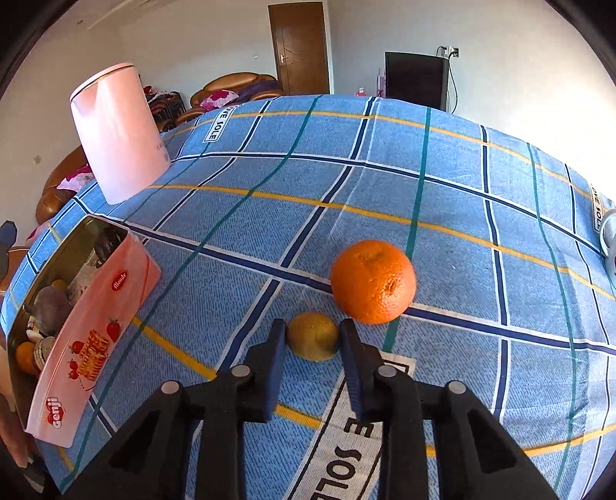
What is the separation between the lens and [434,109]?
0.748 feet

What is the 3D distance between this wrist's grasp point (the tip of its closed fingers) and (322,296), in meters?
0.022

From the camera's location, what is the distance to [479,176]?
0.201 m

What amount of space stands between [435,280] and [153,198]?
1.055 feet

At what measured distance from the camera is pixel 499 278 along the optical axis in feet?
0.441

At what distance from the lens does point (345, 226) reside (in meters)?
0.178

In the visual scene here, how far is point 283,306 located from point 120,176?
330 mm

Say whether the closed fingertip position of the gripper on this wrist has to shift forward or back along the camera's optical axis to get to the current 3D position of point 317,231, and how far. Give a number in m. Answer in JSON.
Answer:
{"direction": "forward", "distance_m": 0.046}

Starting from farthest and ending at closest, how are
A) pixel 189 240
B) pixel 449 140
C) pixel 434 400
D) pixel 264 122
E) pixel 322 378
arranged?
1. pixel 264 122
2. pixel 449 140
3. pixel 189 240
4. pixel 322 378
5. pixel 434 400

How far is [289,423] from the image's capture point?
95mm

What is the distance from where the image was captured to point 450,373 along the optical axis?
0.102 meters

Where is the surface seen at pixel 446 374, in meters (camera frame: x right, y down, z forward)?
(0.073, 0.058, 0.102)

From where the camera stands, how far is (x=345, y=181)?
222 millimetres

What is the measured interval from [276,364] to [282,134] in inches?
11.16

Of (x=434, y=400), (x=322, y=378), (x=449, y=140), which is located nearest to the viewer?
(x=434, y=400)

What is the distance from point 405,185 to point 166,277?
0.752 feet

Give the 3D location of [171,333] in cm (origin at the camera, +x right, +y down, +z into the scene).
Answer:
(-9.0, 4.5, 13.0)

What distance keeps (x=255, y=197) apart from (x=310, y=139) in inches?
4.46

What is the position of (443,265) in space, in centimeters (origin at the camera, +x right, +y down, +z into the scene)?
(9.3, 0.1, 14.8)

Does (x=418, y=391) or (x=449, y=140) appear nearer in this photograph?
(x=418, y=391)

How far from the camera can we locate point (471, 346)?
10.9 cm

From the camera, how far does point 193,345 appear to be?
0.124m

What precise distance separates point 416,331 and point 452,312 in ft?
0.092

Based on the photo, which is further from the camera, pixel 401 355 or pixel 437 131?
pixel 437 131

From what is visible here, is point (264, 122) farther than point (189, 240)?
Yes

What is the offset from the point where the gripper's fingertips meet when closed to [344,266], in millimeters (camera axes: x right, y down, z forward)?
(16, -36, -9)

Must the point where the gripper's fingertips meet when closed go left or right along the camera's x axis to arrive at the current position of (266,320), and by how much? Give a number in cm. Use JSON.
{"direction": "left", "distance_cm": 2.7}
